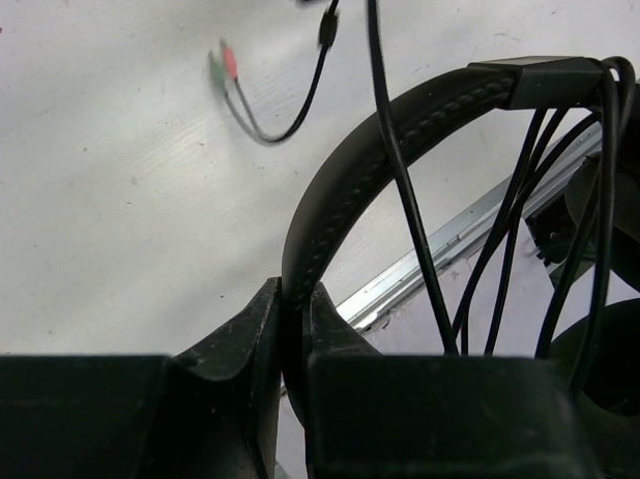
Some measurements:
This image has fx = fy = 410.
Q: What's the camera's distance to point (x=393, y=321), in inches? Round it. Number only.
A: 17
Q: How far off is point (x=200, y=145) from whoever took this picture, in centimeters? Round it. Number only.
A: 36
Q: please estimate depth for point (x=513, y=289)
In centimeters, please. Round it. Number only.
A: 48
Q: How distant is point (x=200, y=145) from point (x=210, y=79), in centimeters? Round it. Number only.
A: 6
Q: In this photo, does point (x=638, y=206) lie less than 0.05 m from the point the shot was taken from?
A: nope
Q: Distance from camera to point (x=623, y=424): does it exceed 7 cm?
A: yep
